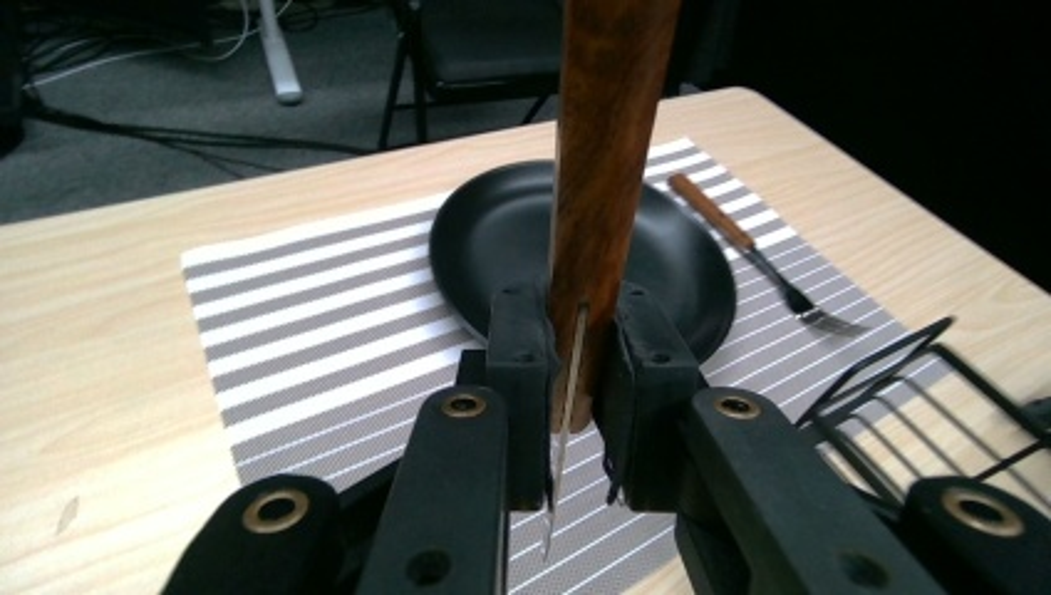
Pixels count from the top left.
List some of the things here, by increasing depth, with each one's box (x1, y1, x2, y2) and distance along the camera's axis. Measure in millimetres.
- striped placemat: [181, 139, 905, 593], 325 mm
- black wire rack: [796, 317, 1051, 516], 353 mm
- black plate: [429, 161, 736, 362], 390 mm
- fork with wooden handle: [669, 174, 868, 337], 397 mm

